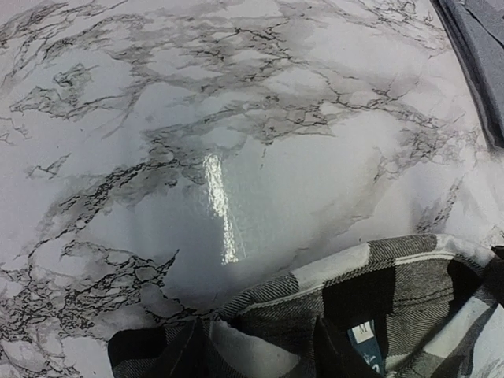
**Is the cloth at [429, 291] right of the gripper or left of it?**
right

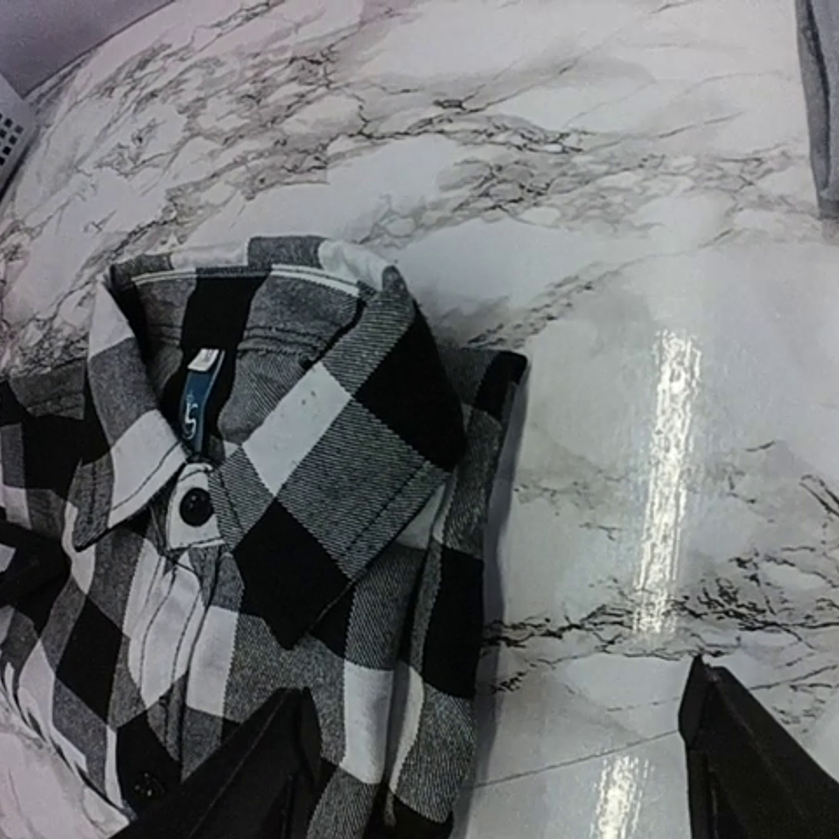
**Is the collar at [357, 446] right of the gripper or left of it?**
left

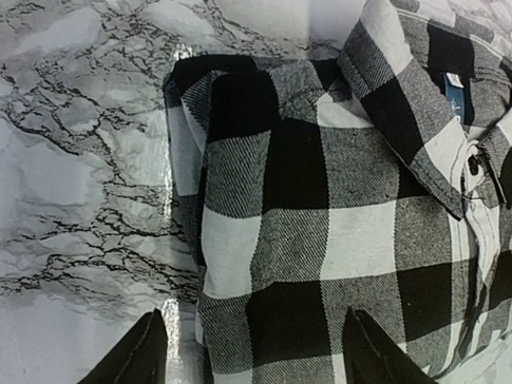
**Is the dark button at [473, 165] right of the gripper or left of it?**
right

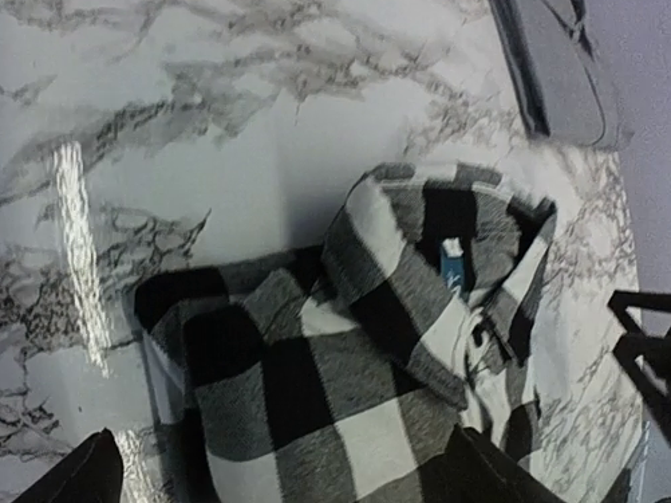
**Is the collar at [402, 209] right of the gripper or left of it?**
right

